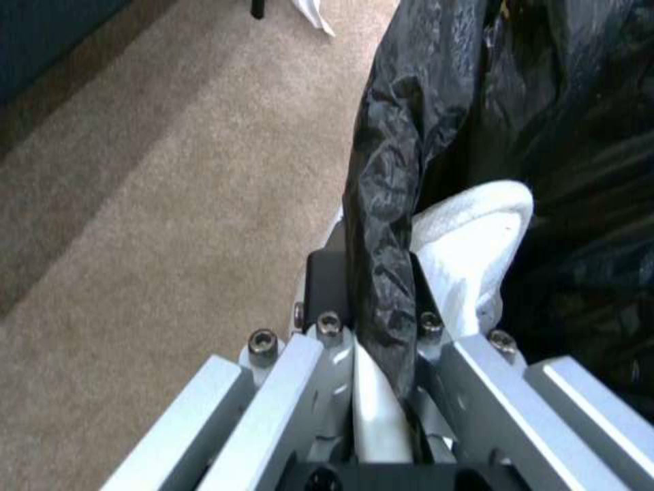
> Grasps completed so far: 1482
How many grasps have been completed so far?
So far, 1482 grasps have been completed.
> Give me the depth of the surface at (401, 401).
About 9.0 cm.
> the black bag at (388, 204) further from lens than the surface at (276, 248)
No.
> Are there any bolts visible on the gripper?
Yes, there are
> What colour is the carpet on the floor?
Beige-brown
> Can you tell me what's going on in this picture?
A metal gripper is holding the edge of a shiny black plastic bag and a white piece over a carpeted floor.
